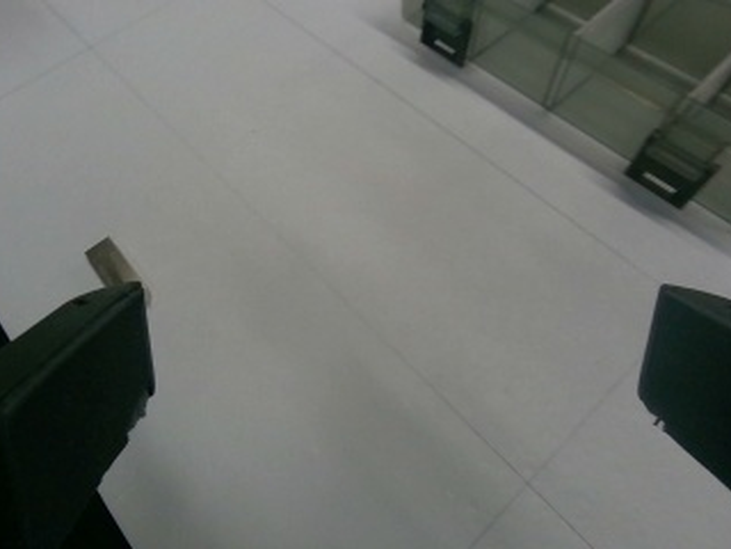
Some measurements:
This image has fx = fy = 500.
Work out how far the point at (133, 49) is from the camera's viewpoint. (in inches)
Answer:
about 10.5 inches
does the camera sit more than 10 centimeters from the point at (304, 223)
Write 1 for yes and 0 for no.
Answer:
1
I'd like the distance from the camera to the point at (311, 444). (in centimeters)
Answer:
about 17.2 centimeters
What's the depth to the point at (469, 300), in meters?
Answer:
about 0.194 meters
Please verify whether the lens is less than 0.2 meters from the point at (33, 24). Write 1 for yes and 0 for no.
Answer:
0
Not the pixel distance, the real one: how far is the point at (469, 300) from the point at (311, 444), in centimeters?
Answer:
about 8.0 centimeters
